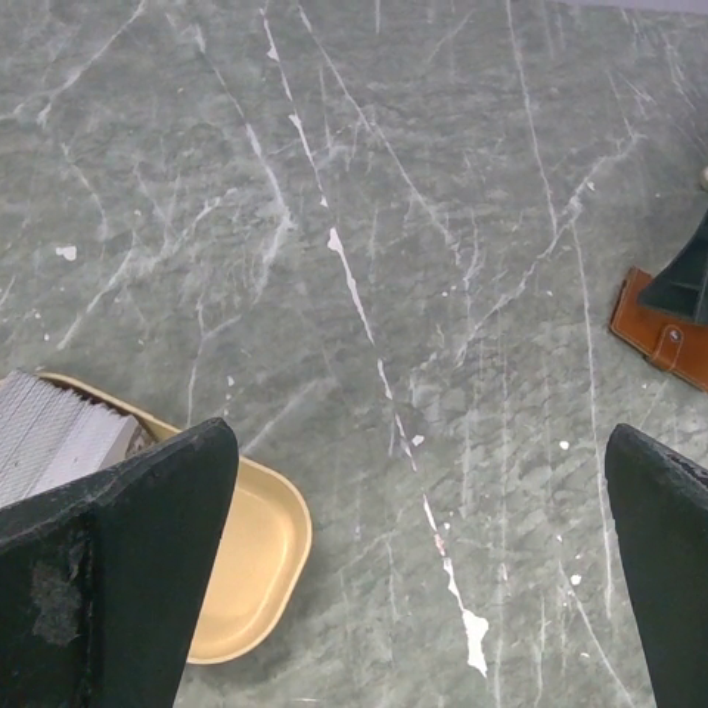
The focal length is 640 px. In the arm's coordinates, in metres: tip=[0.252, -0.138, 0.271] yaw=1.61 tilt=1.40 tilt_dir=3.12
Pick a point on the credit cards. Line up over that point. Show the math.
Credit cards: pixel (19, 450)
Where the gripper would land: (292, 583)
Error right in the image ~ -0.138 m
Error up in the image ~ 0.048 m
Image right, in the arm's axes = (cos(yaw), sin(yaw)) = (cos(1.61), sin(1.61)) = (-0.039, 0.999)
Image up, in the arm's axes = (-sin(yaw), cos(yaw)) = (-0.999, -0.039)
Move = error right * image right + error up * image up = -0.138 * (-0.039, 0.999) + 0.048 * (-0.999, -0.039) = (-0.043, -0.140) m
Target = tip + move = (0.252, -0.138) + (-0.043, -0.140) = (0.209, -0.278) m
Length of the move = sqrt((-0.043)**2 + (-0.140)**2) = 0.146 m
Lined up to begin with (within 0.02 m)? 0.146 >= 0.02, so no
